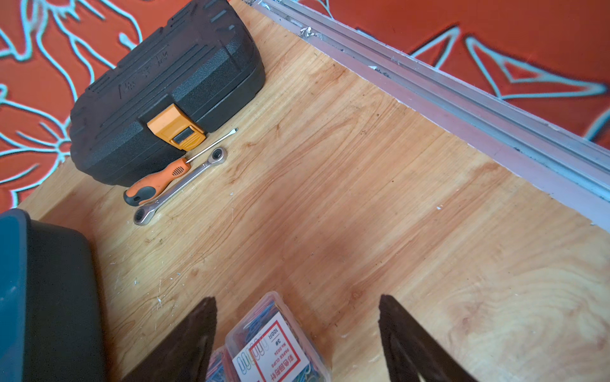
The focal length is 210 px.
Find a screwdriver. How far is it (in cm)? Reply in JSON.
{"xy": [158, 183], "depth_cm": 25.7}
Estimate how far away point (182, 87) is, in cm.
22.1
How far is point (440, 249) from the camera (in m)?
0.159
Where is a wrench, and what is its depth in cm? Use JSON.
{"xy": [178, 186], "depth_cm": 26.1}
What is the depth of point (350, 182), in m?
0.199
